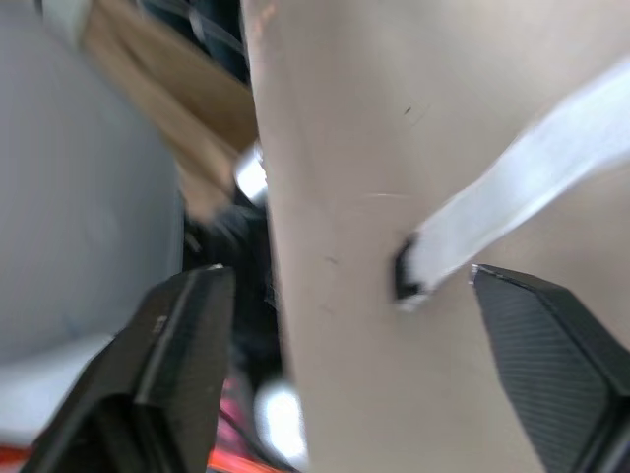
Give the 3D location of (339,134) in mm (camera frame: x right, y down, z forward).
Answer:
(9, -44, 164)

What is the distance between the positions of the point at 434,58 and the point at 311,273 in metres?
0.097

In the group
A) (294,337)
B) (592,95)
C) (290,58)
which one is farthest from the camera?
(290,58)

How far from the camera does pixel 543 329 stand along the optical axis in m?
0.072

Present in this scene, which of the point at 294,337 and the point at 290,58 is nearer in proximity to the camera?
the point at 294,337

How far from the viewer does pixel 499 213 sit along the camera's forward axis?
4.53 inches

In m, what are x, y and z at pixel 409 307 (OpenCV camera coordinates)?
(0.029, 0.022, 0.122)

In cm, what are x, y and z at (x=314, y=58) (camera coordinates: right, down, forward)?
(-0.1, -9.0, 19.1)

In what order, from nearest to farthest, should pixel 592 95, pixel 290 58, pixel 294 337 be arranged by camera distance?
1. pixel 592 95
2. pixel 294 337
3. pixel 290 58

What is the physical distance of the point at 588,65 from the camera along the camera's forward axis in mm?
115

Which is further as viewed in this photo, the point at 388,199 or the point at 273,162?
the point at 273,162

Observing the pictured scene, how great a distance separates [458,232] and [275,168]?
0.308 feet

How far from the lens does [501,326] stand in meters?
0.086

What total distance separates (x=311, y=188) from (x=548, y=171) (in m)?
0.088

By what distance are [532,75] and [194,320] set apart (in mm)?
128

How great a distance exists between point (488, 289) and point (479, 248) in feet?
0.081

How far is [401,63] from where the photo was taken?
0.158 m

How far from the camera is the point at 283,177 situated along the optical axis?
176mm

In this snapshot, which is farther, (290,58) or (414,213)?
(290,58)

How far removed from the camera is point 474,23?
145mm

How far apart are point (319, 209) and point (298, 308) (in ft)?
0.134

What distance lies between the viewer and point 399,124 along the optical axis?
0.149 meters

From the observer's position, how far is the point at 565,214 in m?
0.105
